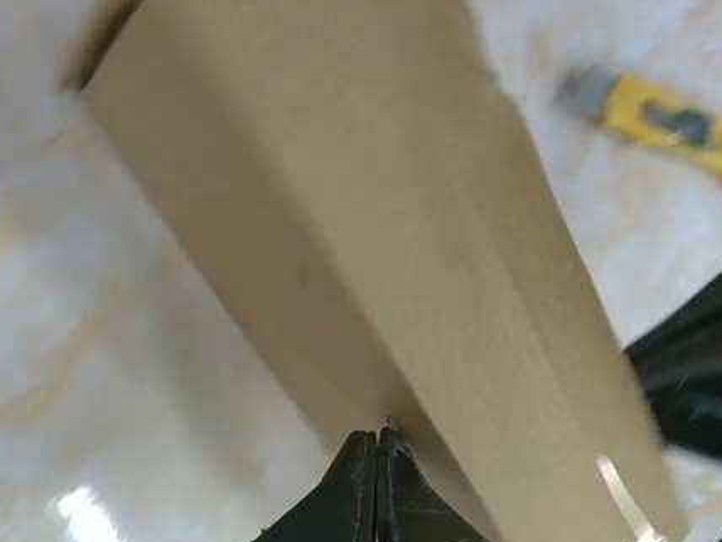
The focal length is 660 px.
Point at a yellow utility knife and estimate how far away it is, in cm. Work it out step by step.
Position in the image: (646, 113)
Edge pixels: (662, 148), (686, 101)
Size in pixels = sqrt((686 - 662)**2 + (148 - 101)**2) = 53 px
True size ~ 2.4 cm
Distance from the camera = focal length * true size / size in pixels = 660 * 2.4 / 53 = 29.9 cm
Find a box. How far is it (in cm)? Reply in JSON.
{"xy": [314, 122], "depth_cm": 12.1}
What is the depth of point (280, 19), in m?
0.116
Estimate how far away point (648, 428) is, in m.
0.162
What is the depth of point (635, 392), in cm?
15.9
